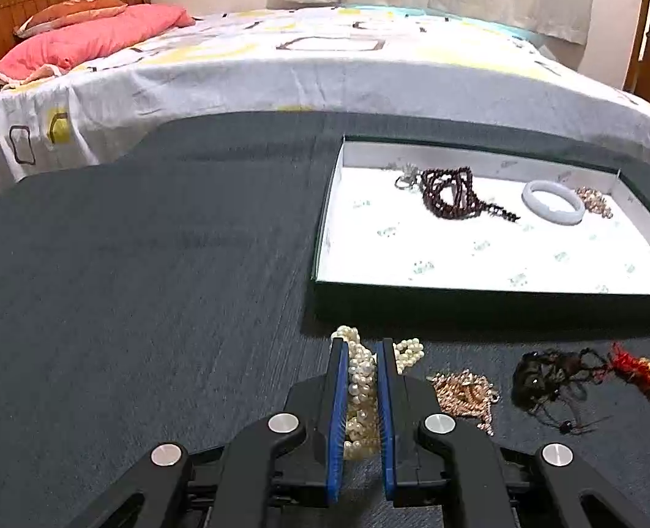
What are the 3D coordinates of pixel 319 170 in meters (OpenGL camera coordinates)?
(-0.006, 0.097, -0.384)

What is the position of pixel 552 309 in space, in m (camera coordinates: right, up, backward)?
(0.140, -0.029, -0.202)

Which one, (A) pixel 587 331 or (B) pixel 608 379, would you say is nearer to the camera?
(B) pixel 608 379

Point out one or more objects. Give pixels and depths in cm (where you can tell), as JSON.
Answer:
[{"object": "white pearl necklace", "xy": [362, 389]}, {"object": "bed", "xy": [302, 65], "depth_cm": 56.1}]

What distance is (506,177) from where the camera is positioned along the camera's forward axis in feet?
1.19

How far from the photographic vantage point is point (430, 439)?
69 millimetres

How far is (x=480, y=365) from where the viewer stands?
0.666ft

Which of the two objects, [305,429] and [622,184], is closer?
[305,429]

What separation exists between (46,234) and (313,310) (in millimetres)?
297

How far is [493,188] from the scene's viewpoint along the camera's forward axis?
1.154 feet

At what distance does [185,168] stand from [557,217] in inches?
15.42

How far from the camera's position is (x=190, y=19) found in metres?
1.36

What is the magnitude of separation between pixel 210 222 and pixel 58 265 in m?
0.15

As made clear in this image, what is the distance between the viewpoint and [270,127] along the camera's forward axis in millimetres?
507

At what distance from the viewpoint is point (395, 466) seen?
6.5 centimetres

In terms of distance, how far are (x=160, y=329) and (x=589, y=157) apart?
614 mm

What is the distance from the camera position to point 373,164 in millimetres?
375

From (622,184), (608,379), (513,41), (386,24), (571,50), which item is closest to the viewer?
(608,379)
